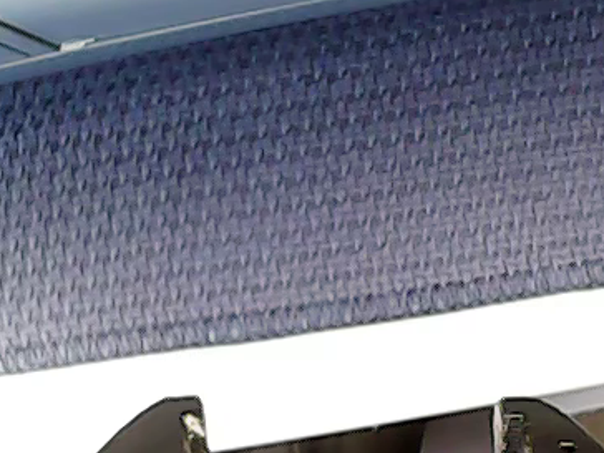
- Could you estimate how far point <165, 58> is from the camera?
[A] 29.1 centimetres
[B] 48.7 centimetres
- A
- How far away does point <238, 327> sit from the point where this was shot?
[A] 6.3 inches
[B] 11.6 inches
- B
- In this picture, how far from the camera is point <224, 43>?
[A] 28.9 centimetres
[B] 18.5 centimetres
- A
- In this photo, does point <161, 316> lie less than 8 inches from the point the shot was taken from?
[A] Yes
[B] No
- B
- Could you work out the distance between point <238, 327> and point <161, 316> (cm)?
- 2.1 centimetres
